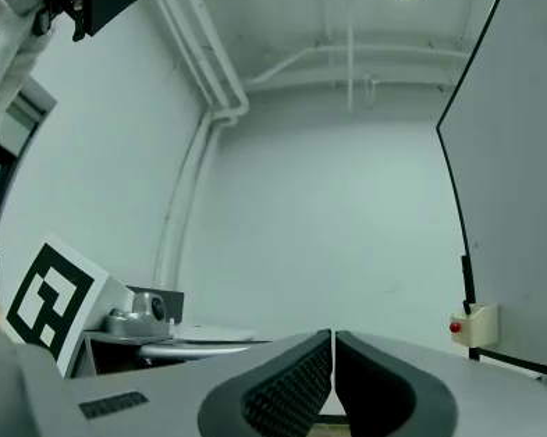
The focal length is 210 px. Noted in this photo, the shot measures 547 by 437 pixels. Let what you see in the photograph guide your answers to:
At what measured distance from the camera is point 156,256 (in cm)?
202.6

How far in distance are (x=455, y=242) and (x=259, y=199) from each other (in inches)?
78.24

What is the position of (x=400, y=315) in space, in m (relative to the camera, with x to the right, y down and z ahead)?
(1.027, 0.831, 1.452)

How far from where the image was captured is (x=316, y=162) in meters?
2.155

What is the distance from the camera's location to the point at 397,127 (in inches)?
79.71

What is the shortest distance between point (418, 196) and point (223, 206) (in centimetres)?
200.5

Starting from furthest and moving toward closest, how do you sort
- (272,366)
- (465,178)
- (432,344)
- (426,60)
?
(426,60) > (432,344) > (465,178) > (272,366)

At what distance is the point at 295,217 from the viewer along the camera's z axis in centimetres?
202.1

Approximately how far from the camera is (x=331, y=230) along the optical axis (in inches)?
73.78

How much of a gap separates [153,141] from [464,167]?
8.023ft

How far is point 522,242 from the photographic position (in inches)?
11.89

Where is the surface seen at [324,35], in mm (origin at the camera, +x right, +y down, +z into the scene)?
(460, -2095, 1927)

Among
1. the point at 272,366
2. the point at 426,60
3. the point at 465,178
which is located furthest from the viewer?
the point at 426,60

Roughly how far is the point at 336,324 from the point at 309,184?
1.353m

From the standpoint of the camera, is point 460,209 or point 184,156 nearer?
point 460,209

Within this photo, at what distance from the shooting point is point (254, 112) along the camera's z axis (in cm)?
264.3

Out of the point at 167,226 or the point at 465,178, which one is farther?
the point at 167,226

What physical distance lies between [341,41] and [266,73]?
949 millimetres

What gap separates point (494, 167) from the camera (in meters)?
0.412

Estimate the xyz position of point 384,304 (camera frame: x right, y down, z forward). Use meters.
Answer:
(0.909, 0.736, 1.525)

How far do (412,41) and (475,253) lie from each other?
2.730m

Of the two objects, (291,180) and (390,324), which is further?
(291,180)

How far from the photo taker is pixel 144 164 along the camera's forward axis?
191.9 cm
